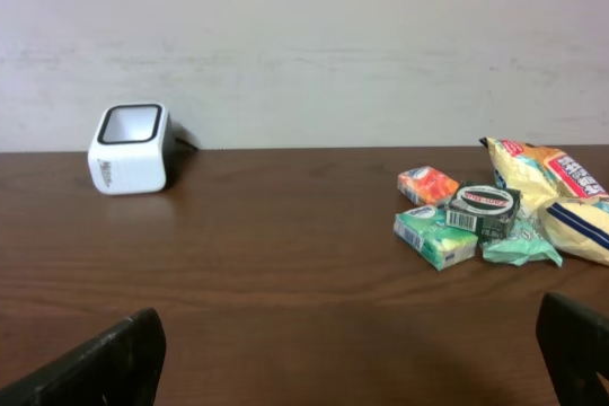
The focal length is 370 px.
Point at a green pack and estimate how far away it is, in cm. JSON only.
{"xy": [443, 243], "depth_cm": 35.7}
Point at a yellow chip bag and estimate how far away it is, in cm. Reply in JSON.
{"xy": [587, 226], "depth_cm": 34.0}
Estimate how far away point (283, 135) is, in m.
0.592
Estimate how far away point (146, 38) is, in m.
0.500
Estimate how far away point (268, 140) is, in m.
0.595
